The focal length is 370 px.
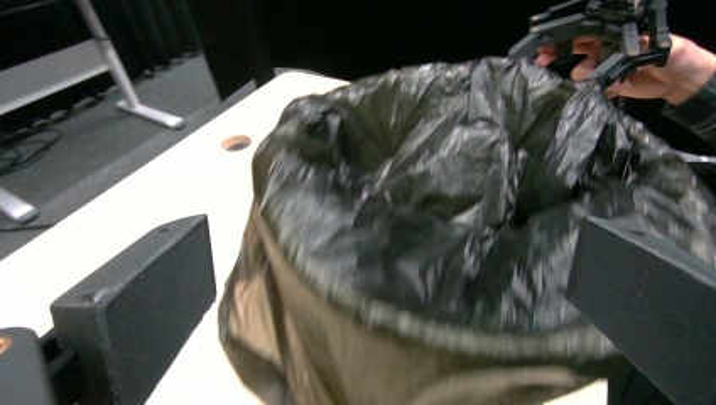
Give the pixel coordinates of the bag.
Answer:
(471, 210)

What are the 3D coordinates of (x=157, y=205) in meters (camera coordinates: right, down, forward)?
(-0.260, 0.003, 0.473)

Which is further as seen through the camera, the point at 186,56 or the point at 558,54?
the point at 186,56

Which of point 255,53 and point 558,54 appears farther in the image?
point 255,53

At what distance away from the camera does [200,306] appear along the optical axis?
0.277ft

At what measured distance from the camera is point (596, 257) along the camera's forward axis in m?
0.082

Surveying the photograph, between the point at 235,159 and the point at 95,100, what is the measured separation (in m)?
2.140

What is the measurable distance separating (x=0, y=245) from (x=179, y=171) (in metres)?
1.365

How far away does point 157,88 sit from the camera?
2.179 meters

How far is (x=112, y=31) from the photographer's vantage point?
6.704 ft

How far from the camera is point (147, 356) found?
0.066 m

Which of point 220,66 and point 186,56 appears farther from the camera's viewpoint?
point 186,56

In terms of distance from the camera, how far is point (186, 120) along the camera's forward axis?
189.7 centimetres

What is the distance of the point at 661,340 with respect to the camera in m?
0.069

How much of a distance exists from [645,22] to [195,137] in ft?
1.927

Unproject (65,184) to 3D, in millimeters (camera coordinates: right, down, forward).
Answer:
(-1271, -79, 1576)

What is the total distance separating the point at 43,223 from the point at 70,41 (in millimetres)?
929

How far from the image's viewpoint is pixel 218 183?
0.500 metres
